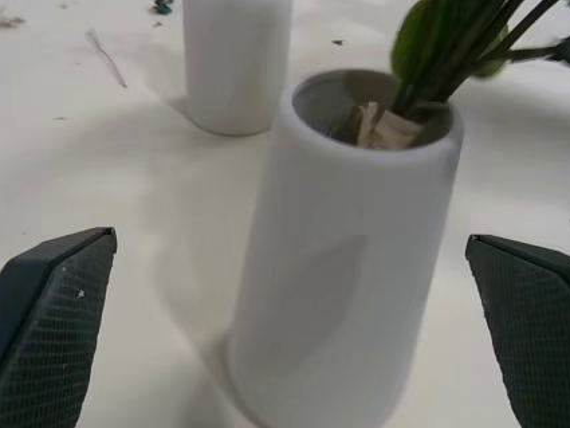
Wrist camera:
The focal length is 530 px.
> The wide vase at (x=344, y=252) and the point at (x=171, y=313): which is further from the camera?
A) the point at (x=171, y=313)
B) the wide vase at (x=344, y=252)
A)
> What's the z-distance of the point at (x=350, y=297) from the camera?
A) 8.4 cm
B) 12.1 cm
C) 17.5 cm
C)
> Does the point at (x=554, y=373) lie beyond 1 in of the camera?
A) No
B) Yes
B)
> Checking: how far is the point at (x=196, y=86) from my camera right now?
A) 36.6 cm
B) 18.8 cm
A)
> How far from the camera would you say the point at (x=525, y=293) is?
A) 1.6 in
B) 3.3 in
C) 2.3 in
B)
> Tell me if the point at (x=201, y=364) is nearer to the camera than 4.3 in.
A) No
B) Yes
A)
